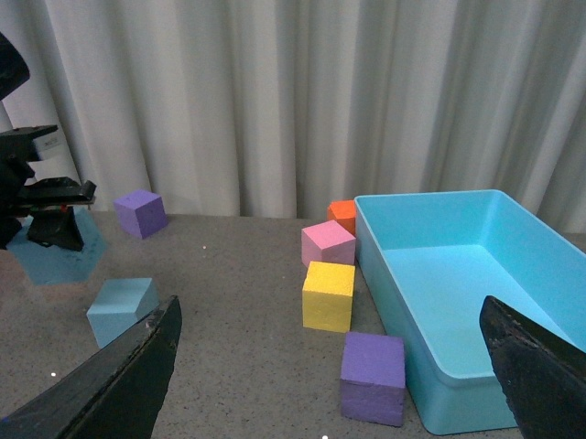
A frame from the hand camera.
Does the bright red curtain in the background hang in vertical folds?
Yes, but it is whitish, not red.
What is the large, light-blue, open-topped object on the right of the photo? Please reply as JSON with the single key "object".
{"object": "bin"}
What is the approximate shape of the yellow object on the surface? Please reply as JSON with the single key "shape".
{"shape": "cube"}
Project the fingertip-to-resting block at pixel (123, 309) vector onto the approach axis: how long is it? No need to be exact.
9 in
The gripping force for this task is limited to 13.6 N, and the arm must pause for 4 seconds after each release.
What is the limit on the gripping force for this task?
The gripping force is limited to 13.6 N.
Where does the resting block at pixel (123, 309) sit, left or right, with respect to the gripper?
left
